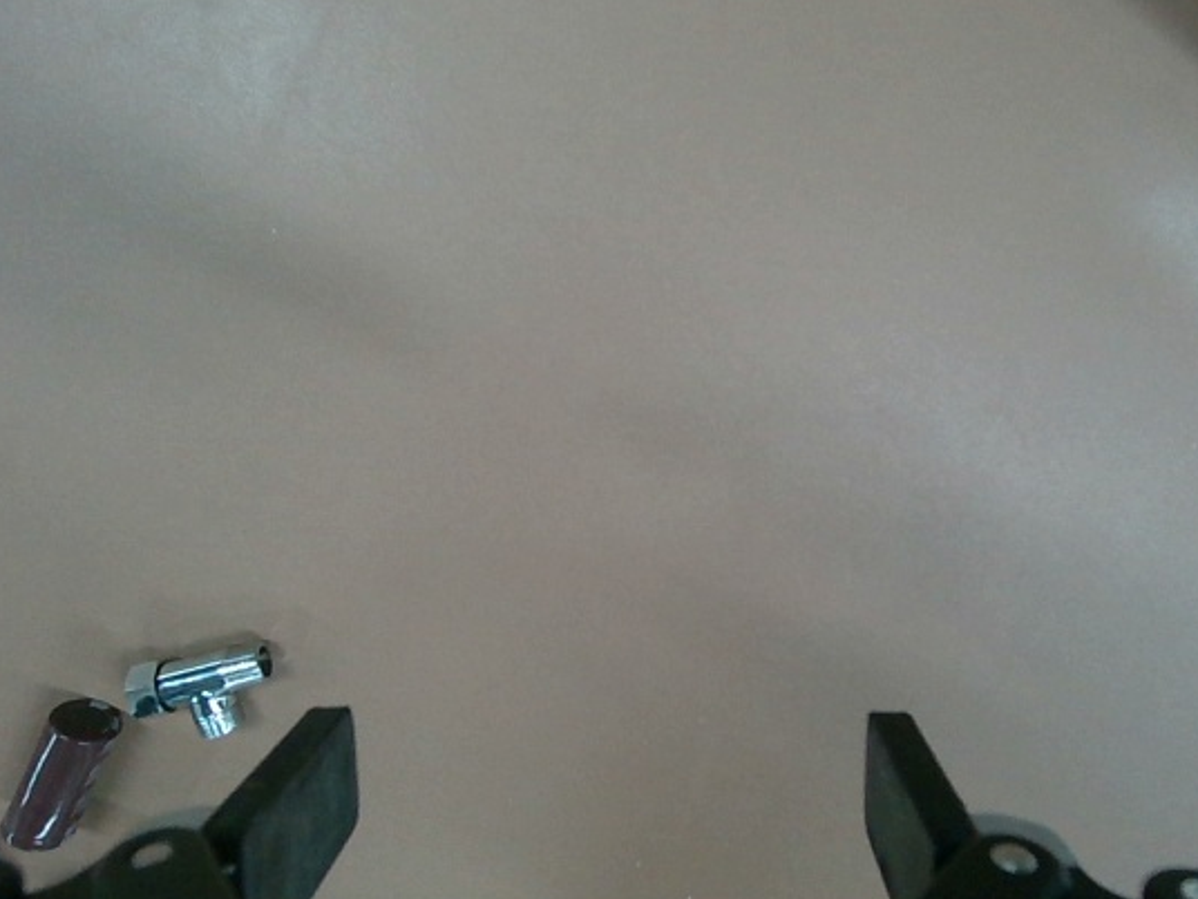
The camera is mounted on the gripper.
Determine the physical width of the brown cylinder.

2.7 cm

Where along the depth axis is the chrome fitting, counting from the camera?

38.4 cm

